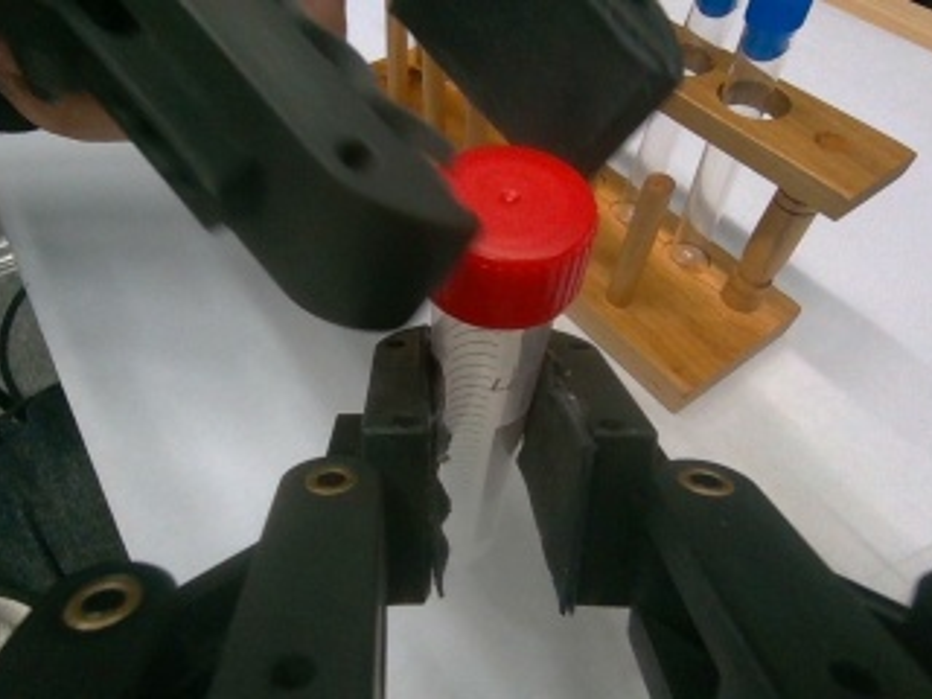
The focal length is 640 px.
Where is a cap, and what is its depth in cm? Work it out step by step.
Position in the image: (534, 251)
Edge pixels: (509, 327), (526, 150)
Size in the image = sqrt((526 - 509)**2 + (327 - 150)**2) = 178 px
Physical size ~ 1.8 cm
Distance from the camera = focal length * physical size / size in the image = 640 * 1.8 / 178 = 6.5 cm
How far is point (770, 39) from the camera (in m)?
0.178
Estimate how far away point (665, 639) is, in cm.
6.8
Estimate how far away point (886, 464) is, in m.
0.219
